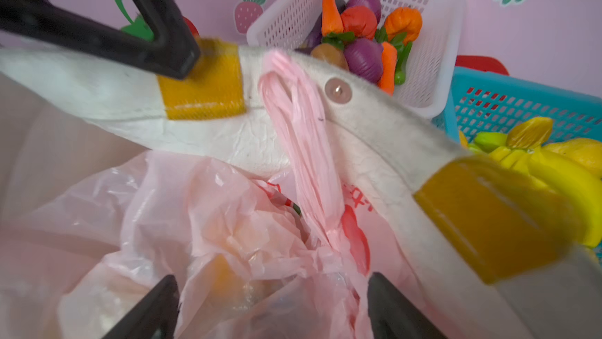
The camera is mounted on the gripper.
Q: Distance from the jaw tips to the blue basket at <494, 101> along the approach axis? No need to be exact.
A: 10 in
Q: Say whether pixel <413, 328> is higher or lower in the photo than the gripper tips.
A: lower
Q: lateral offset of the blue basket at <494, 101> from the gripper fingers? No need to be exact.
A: right 12 in
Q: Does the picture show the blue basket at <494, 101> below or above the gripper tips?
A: above
